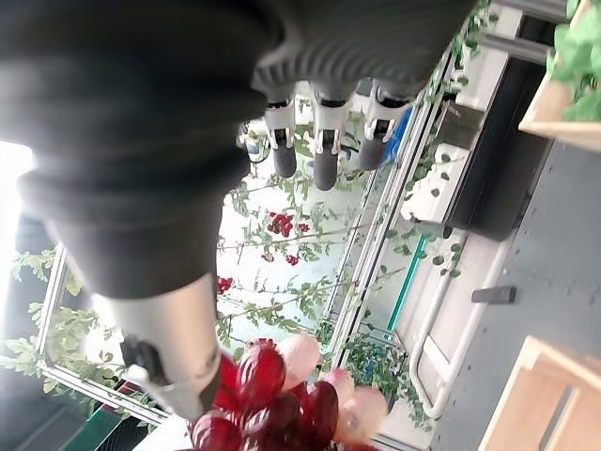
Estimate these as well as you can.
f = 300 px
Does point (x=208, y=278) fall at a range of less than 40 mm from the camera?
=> no
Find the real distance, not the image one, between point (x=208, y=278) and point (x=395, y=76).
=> approx. 73 mm
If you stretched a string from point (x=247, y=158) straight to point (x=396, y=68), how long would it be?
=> approx. 47 mm
